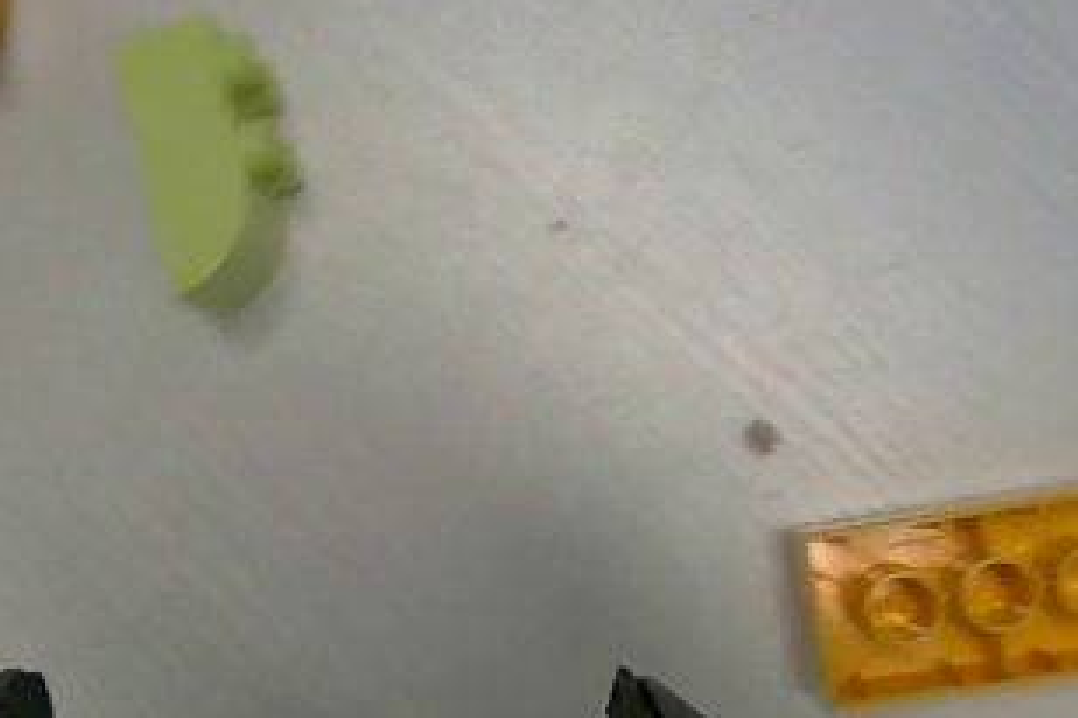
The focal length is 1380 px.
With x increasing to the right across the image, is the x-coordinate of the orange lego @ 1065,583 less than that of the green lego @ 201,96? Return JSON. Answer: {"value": "no"}
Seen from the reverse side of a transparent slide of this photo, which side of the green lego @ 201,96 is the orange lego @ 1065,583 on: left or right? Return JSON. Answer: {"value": "left"}
